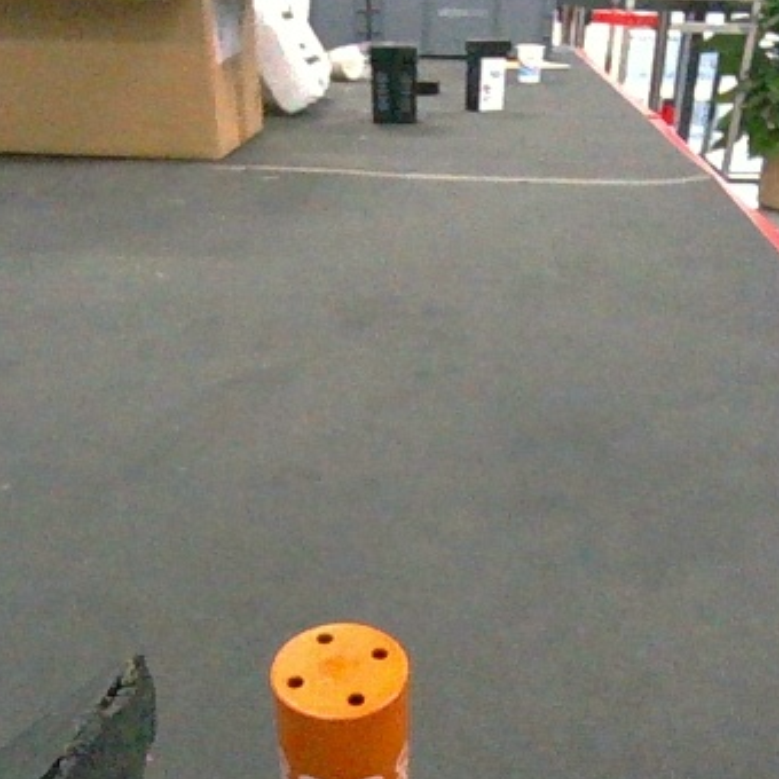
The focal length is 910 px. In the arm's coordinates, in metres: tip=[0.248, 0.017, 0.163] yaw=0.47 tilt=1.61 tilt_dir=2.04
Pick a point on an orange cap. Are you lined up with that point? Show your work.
Orange cap: pixel (342, 745)
Spot straight below the gripper: below the image
Gap right in the image ≈ -0.033 m
Gap up in the image ≈ 0.137 m
Image right, in the arm's axes = (cos(yaw), sin(yaw)) = (cos(0.47), sin(0.47)) = (0.892, 0.453)
Image up, in the arm's axes = (-sin(yaw), cos(yaw)) = (-0.453, 0.892)
Move = gap right × image right + gap up × image up = -0.033 × (0.892, 0.453) + 0.137 × (-0.453, 0.892) = (-0.091, 0.107) m
Target = tip + move = (0.248, 0.017) + (-0.091, 0.107) = (0.157, 0.124) m
Length of the move = √((-0.091)² + 0.107²) = 0.140 m
Lined up (within 0.02 m)? 0.140 ≥ 0.02, so no
